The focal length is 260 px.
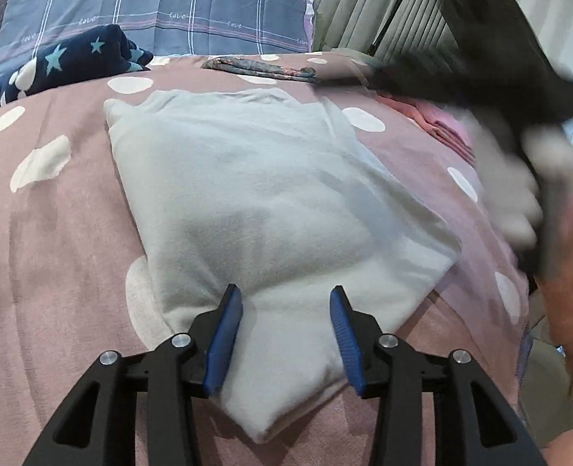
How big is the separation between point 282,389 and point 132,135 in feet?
0.559

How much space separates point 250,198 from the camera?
14.5 centimetres

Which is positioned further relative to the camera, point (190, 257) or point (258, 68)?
point (258, 68)

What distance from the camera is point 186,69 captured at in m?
0.329

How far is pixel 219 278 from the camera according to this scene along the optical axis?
114 millimetres

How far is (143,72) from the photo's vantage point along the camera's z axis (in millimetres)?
282

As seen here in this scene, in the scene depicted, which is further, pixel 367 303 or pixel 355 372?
pixel 367 303

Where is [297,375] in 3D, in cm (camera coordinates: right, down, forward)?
(0.4, 5.7, 9.1)

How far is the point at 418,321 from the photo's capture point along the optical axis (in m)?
0.143

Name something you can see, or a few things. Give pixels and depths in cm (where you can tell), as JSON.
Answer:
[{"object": "bed", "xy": [40, 258]}, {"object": "flat patterned grey cloth", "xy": [259, 69], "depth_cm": 37.8}, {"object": "blue plaid pillow", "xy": [156, 12]}, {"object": "folded white garment", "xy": [273, 192], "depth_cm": 15.7}]

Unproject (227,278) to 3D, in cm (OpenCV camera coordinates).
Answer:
(-2.8, 2.1, 11.7)

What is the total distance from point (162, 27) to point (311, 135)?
2.879 ft

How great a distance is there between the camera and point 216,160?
0.512 ft

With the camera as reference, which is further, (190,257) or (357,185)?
(357,185)

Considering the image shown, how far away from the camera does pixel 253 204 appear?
14.3 cm

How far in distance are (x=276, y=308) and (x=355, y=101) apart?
0.401 meters

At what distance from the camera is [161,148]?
0.447ft

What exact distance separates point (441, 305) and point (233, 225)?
157 millimetres
